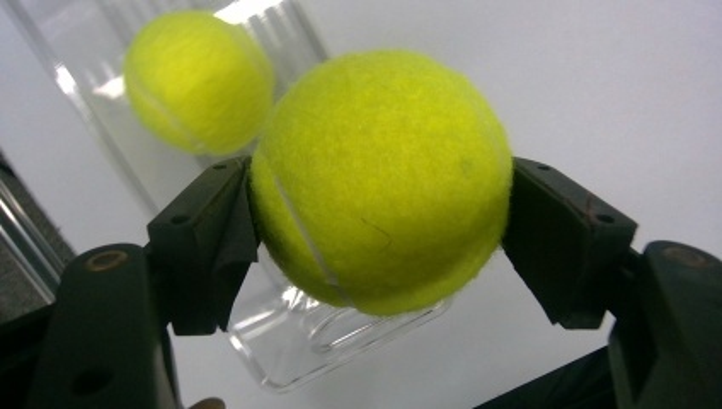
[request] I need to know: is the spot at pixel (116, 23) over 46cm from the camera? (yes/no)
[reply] no
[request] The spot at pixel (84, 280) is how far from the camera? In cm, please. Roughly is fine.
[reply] 7
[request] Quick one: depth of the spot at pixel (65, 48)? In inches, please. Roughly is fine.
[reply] 8
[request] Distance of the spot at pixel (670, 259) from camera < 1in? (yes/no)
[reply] no
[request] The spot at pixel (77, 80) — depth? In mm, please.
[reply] 215
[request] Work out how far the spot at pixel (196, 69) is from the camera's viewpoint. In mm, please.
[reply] 155
